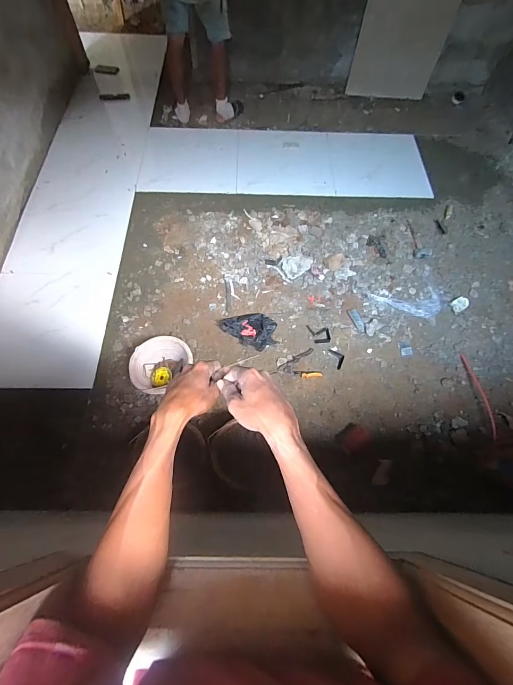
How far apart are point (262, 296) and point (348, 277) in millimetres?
472

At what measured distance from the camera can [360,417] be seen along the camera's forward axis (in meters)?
1.418

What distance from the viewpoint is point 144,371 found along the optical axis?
1380 mm

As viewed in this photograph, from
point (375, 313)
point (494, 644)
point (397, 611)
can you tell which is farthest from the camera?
point (375, 313)

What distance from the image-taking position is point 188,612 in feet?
1.289

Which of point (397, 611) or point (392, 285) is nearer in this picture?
point (397, 611)

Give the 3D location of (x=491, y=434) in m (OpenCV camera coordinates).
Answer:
(0.953, 0.368, 1.356)

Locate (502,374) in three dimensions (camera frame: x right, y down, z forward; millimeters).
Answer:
(1127, 145, 1526)

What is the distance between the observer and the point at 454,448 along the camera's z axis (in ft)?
4.511

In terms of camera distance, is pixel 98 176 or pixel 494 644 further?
pixel 98 176

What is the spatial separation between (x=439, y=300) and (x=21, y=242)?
2130mm

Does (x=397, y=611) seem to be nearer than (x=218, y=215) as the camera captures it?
Yes

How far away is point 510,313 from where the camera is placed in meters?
1.633

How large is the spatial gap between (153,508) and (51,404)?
3.920 ft

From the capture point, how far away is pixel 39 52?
68.13 inches

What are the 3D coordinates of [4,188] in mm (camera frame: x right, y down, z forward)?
(-1240, -760, 1561)

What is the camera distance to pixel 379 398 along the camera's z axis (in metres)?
1.495

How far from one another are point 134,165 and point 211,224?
604 millimetres

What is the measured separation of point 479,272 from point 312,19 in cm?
183.9

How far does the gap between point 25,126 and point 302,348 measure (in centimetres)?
182.6

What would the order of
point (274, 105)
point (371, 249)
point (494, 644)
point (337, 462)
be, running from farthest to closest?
point (274, 105) > point (371, 249) > point (337, 462) > point (494, 644)

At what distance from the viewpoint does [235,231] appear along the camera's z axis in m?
1.804

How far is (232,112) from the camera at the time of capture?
205.4cm
